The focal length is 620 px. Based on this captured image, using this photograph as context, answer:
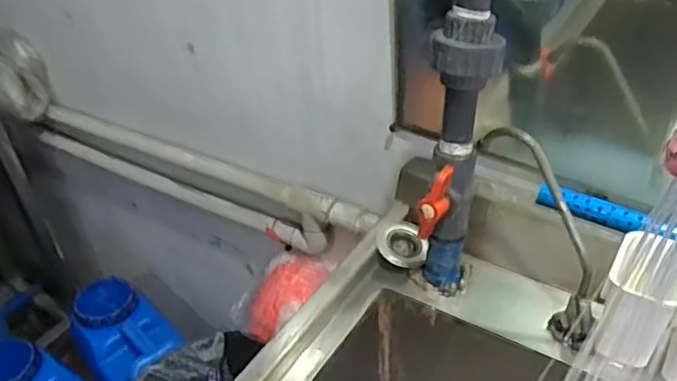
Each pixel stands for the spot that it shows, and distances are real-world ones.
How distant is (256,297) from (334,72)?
0.42m

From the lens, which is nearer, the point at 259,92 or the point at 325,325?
the point at 325,325

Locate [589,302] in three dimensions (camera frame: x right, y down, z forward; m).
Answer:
(0.268, 0.119, 0.629)

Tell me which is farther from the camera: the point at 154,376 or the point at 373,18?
the point at 154,376

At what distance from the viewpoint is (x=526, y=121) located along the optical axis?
0.81 metres

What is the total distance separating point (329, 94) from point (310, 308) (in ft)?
1.07

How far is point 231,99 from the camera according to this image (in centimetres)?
98.9

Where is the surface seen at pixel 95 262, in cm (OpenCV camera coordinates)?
(-56.5, 17.7, 153.5)

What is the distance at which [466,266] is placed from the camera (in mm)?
742

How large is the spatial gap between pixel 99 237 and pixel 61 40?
50.4cm

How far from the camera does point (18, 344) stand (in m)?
1.17

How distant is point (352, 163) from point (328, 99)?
96mm

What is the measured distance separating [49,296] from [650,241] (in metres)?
1.50

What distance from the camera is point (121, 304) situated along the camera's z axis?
50.62 inches

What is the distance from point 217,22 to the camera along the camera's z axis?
90.6cm

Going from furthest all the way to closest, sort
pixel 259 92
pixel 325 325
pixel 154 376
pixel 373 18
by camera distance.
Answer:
1. pixel 154 376
2. pixel 259 92
3. pixel 373 18
4. pixel 325 325

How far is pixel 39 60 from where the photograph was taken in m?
1.18

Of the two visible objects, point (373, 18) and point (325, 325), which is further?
point (373, 18)

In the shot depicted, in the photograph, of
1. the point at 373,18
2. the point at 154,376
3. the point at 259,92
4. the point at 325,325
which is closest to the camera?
the point at 325,325

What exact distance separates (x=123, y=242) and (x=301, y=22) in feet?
2.80

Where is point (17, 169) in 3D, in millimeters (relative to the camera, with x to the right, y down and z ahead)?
(-640, -35, 1351)

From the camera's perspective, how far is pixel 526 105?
80.2 centimetres

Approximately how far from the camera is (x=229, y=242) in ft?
4.08
